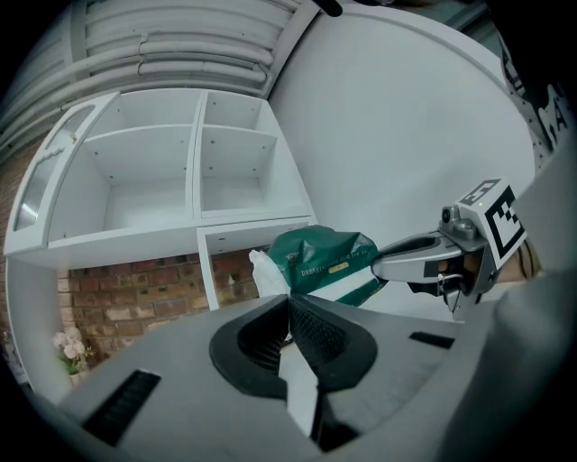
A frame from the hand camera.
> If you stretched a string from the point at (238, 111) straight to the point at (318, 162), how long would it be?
distance from the point at (238, 111) to the point at (318, 162) is roughly 50.9cm
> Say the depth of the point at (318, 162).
By my estimate, the point at (318, 162) is 74.0cm from the camera.
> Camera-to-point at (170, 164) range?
The distance from the camera to the point at (170, 164) is 37.6cm.
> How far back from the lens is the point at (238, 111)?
By my estimate, the point at (238, 111) is 51.8cm from the camera.
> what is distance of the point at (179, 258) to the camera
The range from the camera to the point at (179, 258) is 42.8cm.
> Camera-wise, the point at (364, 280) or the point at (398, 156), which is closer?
Measured from the camera, the closer of the point at (364, 280) and the point at (398, 156) is the point at (364, 280).
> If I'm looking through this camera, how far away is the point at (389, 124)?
From where the picture was taken, the point at (389, 124) is about 38.6cm away.
